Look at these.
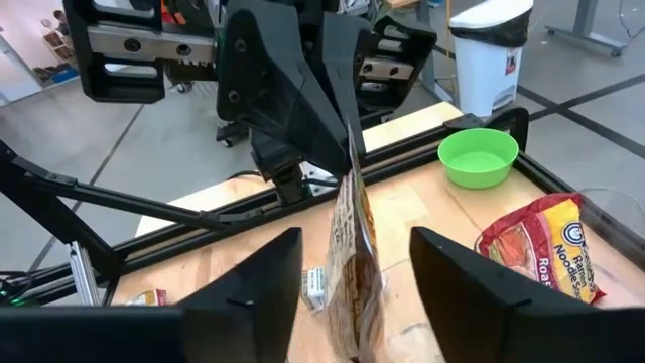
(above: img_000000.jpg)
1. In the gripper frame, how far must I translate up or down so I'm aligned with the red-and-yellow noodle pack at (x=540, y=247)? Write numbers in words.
down by four inches
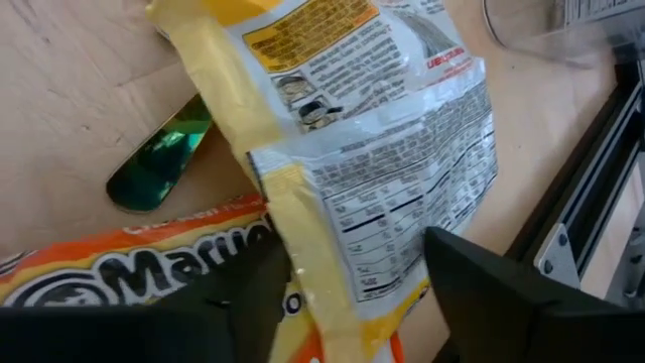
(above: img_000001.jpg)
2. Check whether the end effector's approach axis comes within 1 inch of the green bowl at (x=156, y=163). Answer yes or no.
no
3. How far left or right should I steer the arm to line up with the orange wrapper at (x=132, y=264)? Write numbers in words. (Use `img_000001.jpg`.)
left by two inches
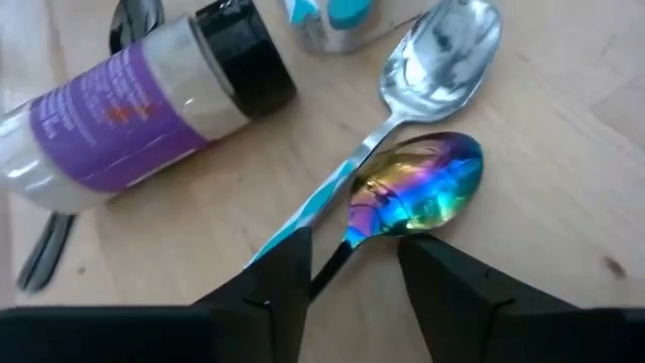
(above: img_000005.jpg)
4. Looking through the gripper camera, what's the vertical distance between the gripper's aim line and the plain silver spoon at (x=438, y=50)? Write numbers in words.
up by two inches
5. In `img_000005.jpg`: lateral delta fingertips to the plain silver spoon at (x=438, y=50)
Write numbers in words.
right by one inch
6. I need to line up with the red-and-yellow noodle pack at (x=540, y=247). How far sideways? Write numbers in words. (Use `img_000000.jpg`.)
right by eight inches
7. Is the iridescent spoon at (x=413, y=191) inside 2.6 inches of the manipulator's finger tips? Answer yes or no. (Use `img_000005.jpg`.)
yes
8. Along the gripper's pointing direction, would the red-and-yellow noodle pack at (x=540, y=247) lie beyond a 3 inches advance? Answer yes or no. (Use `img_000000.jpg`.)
yes
